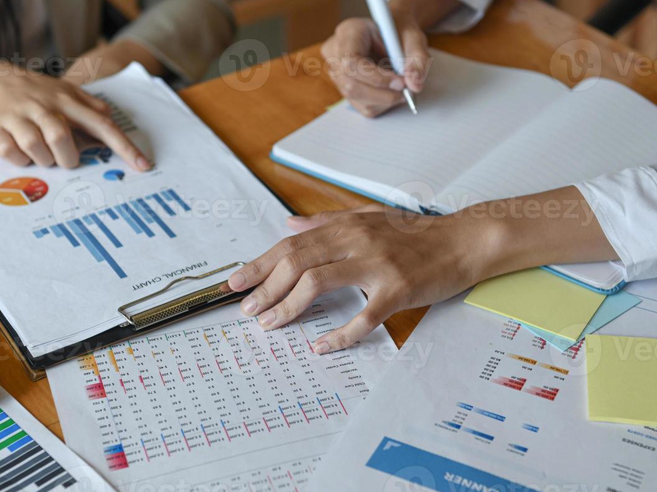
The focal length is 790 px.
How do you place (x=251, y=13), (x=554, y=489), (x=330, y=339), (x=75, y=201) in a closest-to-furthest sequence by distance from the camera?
(x=554, y=489), (x=330, y=339), (x=75, y=201), (x=251, y=13)

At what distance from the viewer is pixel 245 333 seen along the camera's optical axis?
2.15 ft

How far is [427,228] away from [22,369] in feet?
1.20

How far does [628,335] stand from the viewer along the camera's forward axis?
66 centimetres

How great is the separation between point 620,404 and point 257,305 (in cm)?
29

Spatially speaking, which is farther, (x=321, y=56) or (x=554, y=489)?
(x=321, y=56)

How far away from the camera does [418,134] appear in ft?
2.92

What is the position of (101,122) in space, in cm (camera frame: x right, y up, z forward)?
(-25, 14, 85)

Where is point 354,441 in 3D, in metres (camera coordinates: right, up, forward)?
(0.02, -0.14, 0.56)

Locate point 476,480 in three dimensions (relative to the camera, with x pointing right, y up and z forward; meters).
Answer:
(0.10, -0.16, 0.54)

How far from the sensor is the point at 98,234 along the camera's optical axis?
2.41 ft

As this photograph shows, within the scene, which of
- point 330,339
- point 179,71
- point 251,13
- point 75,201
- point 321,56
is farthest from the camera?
point 251,13

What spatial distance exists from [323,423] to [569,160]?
43 centimetres

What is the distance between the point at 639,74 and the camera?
103 centimetres

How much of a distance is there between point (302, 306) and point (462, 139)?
12.7 inches

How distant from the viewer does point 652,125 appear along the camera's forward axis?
0.90 meters

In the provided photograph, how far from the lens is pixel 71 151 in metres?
0.83

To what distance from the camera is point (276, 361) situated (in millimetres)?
630

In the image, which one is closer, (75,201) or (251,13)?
(75,201)

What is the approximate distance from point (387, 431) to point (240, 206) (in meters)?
0.31

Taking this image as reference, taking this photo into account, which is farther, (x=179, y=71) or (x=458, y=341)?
(x=179, y=71)

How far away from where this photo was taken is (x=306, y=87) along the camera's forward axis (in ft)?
3.30

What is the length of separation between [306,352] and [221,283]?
0.10 metres
